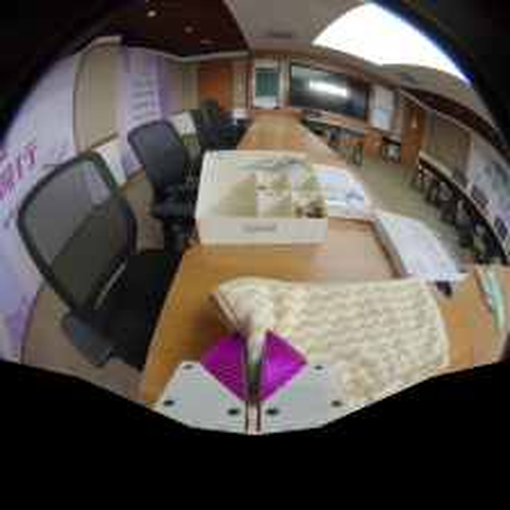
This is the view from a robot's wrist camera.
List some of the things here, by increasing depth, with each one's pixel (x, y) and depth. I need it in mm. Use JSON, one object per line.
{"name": "white storage box", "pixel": [244, 196], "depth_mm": 364}
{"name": "white paper booklet", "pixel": [342, 196], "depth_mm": 417}
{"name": "black mesh office chair", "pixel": [160, 151], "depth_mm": 912}
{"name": "black mesh office chair", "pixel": [206, 144], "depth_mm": 1433}
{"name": "black mesh office chair", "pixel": [219, 130], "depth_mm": 1946}
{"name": "black mesh office chair", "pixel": [240, 124], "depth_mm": 2132}
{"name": "black mesh office chair", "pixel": [308, 112], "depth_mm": 3530}

